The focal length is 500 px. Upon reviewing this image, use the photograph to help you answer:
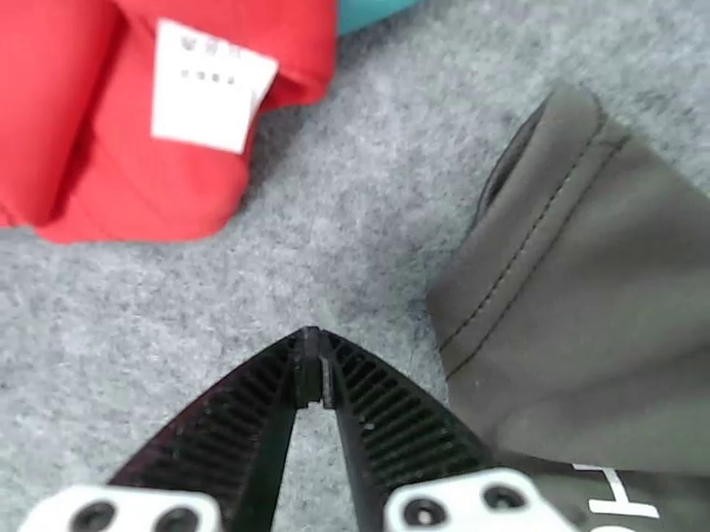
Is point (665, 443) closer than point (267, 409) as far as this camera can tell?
No

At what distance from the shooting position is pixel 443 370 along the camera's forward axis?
0.474 ft

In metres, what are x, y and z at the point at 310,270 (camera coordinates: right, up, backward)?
(-0.012, -0.001, -0.131)

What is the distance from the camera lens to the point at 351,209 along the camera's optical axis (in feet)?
0.406

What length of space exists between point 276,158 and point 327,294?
3.8 cm

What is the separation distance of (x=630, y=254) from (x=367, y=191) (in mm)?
69

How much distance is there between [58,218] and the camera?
0.108 m

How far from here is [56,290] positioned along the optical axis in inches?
5.20

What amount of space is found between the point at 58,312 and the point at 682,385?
0.559 ft

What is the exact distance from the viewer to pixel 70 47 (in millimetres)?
85

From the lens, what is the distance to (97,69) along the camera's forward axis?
0.089 metres

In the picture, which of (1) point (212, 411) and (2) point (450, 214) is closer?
(1) point (212, 411)

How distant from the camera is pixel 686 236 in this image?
0.415ft

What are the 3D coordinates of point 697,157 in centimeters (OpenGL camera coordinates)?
(8.0, 2.6, -12.0)

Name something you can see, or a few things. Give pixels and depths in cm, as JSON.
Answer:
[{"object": "red shirt", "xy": [121, 121], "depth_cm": 9.6}, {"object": "dark sleeve", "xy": [578, 333], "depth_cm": 14.0}]

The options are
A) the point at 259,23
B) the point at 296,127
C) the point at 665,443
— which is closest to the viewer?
the point at 259,23

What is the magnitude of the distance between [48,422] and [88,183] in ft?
0.288

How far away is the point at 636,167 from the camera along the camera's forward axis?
0.121 metres
